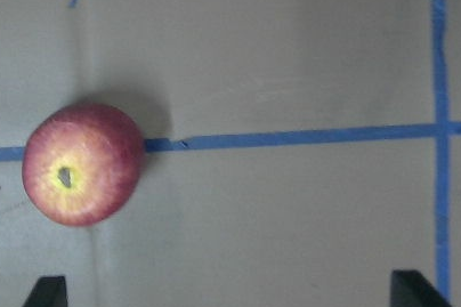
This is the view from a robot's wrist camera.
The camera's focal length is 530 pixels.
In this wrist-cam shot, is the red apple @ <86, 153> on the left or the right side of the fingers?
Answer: left
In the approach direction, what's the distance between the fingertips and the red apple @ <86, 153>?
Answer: 0.157 m
